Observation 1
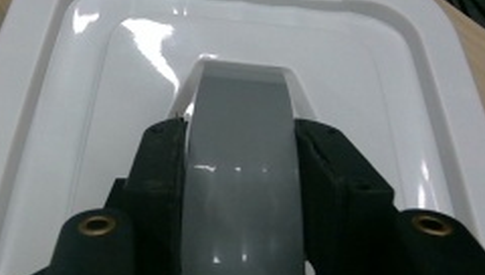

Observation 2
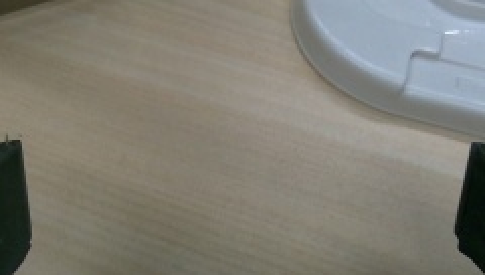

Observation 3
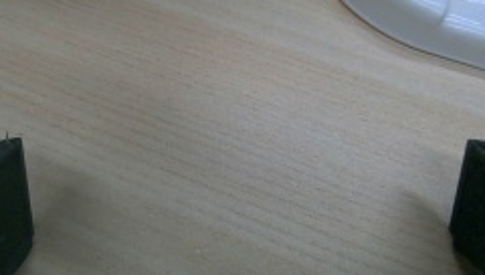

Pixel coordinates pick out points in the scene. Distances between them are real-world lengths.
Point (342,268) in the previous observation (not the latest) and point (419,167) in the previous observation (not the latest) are 0.037m apart.
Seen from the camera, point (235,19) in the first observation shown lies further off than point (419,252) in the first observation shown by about 0.140m.
